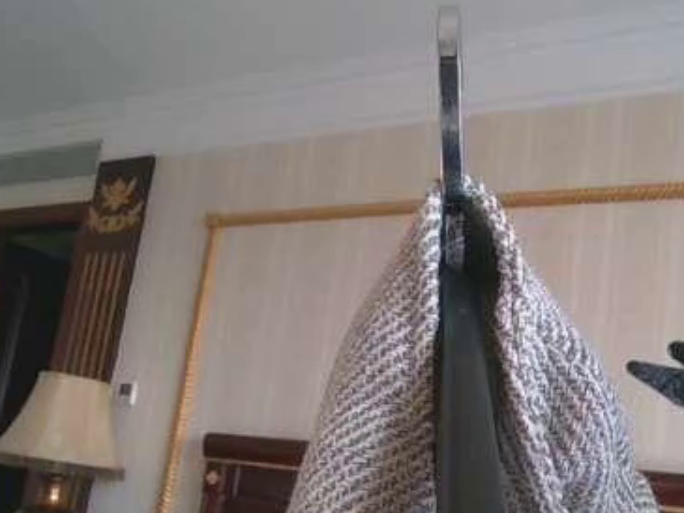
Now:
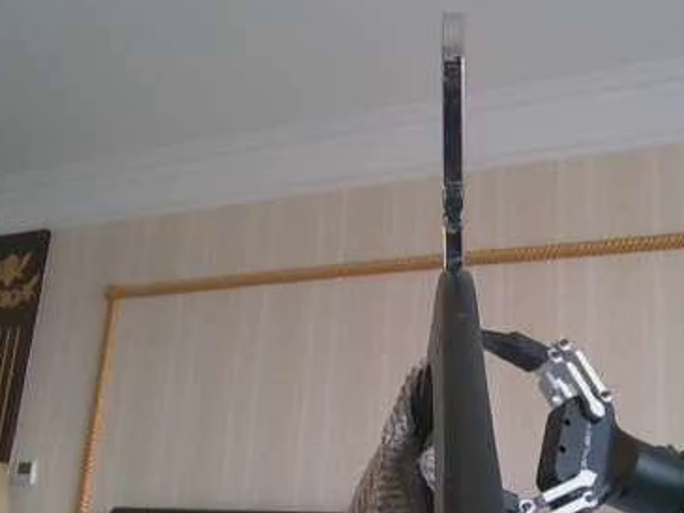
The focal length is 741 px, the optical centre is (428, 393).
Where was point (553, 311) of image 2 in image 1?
[666, 256]
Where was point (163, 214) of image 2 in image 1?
[266, 142]
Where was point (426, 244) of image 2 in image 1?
[533, 179]
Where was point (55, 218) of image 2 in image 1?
[159, 144]
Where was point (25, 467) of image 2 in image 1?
[126, 387]
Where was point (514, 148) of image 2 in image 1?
[634, 78]
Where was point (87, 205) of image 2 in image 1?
[191, 131]
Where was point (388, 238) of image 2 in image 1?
[493, 172]
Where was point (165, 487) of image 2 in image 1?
[257, 416]
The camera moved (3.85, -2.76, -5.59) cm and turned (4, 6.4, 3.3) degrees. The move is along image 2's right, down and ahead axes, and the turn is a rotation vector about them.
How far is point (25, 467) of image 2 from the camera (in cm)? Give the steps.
In image 1: (126, 387)
Lens distortion: small
Without the rotation = (126, 387) rotated by (-4, -6.4, -3.3) degrees = (25, 461)
Shift in y = 461 - 467 = -6 px, too small to triangulate
Depth ≈ 265.7 cm
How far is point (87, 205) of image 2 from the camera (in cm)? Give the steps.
In image 1: (191, 131)
Lens distortion: small
Without the rotation = (191, 131) rotated by (-4, -6.4, -3.3) degrees = (89, 194)
Shift in y = 194 - 205 = -11 px
Pixels from centre = 194 - 393 = -199 px
Depth = (focal length · move down - pixels from centre · move ahead) / shift = (741 · (-2.76) - (-199) · (-5.59)) / (-11) = (-2045.16 - 1112.41) / (-11) = -3157.57 / (-11) = 287.1 cm
